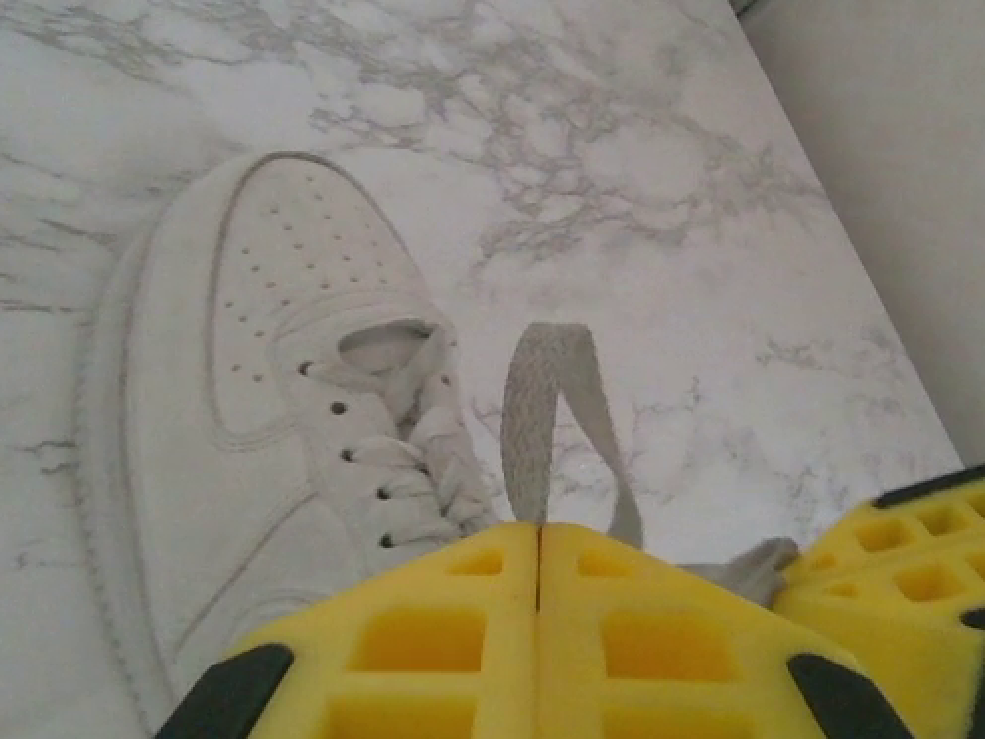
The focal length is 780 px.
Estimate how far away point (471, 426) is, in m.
0.302
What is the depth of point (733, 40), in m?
0.635
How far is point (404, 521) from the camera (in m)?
0.177
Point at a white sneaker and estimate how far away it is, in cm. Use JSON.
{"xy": [279, 453], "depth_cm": 18.9}
